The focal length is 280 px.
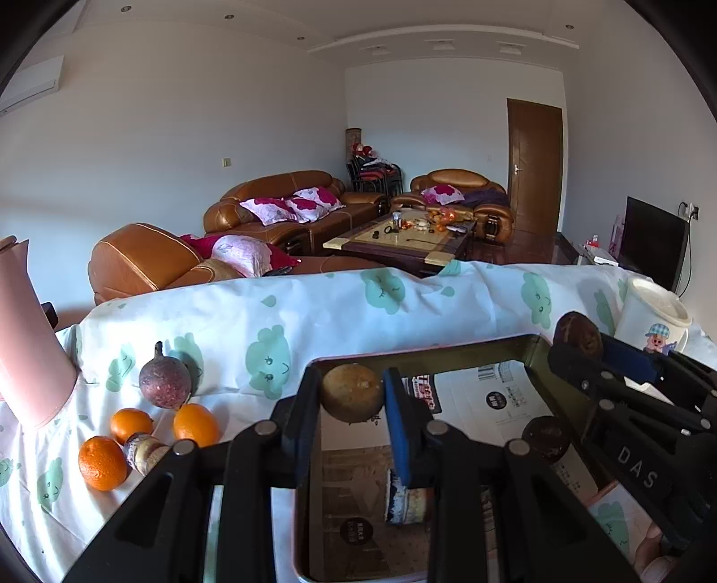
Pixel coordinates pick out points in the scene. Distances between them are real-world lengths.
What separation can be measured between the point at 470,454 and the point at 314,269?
1421mm

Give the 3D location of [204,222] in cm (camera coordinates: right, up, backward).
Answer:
(-137.6, 79.3, -224.1)

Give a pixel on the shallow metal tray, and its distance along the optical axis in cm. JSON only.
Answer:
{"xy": [448, 354], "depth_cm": 20.3}

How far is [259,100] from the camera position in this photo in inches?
93.12

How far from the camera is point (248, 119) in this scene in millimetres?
2348

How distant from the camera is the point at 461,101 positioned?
301.0 centimetres

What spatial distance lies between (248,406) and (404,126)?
4545mm

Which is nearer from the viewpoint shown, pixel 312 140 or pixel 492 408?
pixel 492 408

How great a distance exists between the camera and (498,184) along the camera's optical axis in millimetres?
3128

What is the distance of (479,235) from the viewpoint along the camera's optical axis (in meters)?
2.93

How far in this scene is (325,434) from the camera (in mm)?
184

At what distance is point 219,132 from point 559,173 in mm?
4538

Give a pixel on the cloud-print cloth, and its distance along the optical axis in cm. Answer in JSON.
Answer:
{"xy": [314, 314], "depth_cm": 24.7}

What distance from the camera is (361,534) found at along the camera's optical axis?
118 mm

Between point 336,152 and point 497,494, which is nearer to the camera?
point 497,494

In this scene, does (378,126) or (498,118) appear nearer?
(498,118)

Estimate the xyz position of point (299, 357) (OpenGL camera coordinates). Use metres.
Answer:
(-0.046, -0.045, -0.238)

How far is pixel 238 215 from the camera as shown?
2.17 m

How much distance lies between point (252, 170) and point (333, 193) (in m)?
1.12

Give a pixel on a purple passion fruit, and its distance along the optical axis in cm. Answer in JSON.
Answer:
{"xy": [165, 381], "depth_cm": 18.5}

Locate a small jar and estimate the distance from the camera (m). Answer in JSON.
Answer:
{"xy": [142, 451], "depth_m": 0.130}

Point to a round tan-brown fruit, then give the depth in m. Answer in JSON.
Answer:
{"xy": [352, 393], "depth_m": 0.103}
